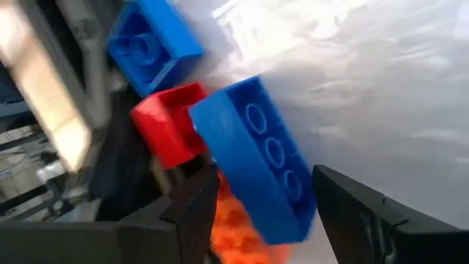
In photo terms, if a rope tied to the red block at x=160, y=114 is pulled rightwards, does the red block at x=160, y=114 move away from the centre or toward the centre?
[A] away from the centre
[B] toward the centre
[B] toward the centre
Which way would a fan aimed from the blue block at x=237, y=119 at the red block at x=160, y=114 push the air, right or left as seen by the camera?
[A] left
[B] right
[A] left
